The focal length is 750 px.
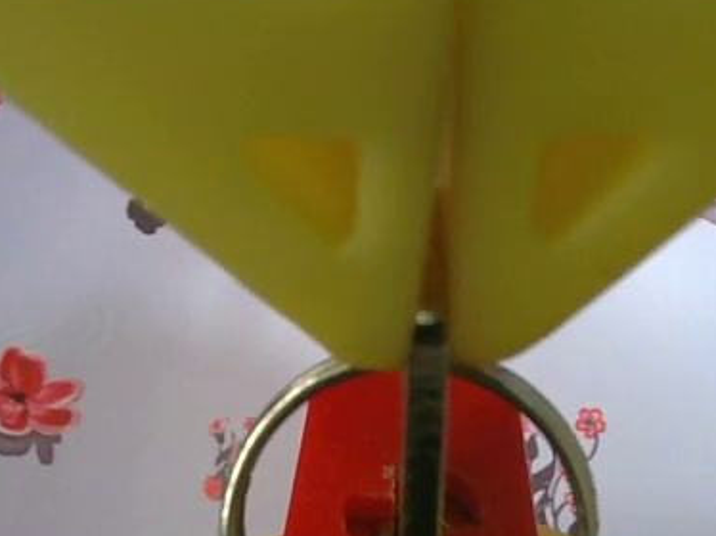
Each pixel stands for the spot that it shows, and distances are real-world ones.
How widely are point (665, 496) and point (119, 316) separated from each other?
0.441m

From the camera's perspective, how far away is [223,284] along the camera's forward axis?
2.001ft

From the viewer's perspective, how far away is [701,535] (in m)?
0.491

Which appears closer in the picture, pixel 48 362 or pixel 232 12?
pixel 232 12

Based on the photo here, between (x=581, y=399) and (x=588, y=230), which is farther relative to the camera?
(x=581, y=399)

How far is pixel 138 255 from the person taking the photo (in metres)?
0.633

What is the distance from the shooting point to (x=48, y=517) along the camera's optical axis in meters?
0.611

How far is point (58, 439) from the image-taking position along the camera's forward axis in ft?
2.039

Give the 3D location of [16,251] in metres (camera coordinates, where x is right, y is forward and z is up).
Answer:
(-0.296, 0.664, 0.014)

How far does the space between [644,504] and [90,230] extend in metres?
0.487

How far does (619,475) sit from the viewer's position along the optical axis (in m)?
0.512

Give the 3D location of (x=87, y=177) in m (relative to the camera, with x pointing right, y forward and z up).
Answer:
(-0.233, 0.659, 0.078)

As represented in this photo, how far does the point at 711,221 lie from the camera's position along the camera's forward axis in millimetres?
527

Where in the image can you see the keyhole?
(389, 535)

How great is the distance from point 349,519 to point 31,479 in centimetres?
62.9

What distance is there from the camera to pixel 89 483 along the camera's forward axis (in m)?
0.608

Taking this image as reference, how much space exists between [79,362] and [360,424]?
60.3 cm

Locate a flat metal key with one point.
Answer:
[425, 433]
